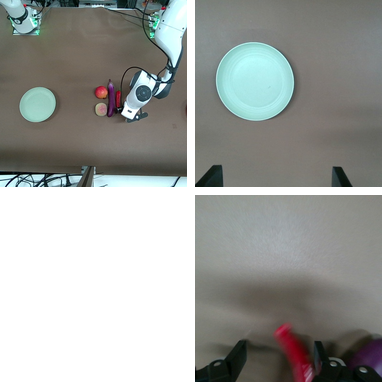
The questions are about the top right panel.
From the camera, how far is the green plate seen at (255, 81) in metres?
0.559 m

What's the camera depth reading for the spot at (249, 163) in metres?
0.598 m

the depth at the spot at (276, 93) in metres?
0.561 m

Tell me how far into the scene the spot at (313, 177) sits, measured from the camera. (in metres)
0.596 m

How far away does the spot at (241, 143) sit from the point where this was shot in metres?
0.591 m

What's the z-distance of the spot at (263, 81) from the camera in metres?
0.557 m

